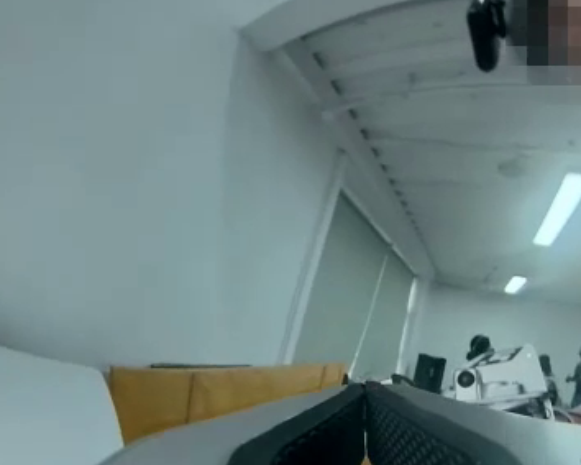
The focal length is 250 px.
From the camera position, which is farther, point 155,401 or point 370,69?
point 370,69

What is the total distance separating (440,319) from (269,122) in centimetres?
465.9

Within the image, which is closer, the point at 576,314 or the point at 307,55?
the point at 307,55

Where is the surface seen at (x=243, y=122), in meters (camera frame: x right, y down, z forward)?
(-0.289, -0.646, 1.451)

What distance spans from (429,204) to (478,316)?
9.859ft

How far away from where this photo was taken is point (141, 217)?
3.593 feet

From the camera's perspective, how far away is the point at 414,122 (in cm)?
176.9

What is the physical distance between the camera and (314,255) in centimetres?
197.1

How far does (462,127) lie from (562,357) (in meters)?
4.914

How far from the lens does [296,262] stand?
186.5 cm

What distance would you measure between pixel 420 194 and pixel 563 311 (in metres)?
4.161

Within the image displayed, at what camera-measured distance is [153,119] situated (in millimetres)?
1085

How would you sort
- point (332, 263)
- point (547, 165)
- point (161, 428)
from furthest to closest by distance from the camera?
1. point (332, 263)
2. point (547, 165)
3. point (161, 428)

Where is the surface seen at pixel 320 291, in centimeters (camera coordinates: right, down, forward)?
(29.3, 59.2, 242.3)

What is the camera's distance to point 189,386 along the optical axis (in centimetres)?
108.7

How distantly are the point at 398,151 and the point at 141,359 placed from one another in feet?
8.037

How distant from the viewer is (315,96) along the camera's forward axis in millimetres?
1725

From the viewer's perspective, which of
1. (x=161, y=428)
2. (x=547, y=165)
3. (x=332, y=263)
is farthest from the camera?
(x=332, y=263)

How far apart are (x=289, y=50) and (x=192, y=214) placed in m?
1.186

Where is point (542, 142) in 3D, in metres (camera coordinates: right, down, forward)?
(1.850, -0.777, 1.247)

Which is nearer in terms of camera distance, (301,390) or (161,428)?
(161,428)

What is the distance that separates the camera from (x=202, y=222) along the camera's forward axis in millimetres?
1321

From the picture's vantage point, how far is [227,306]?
4.722 ft
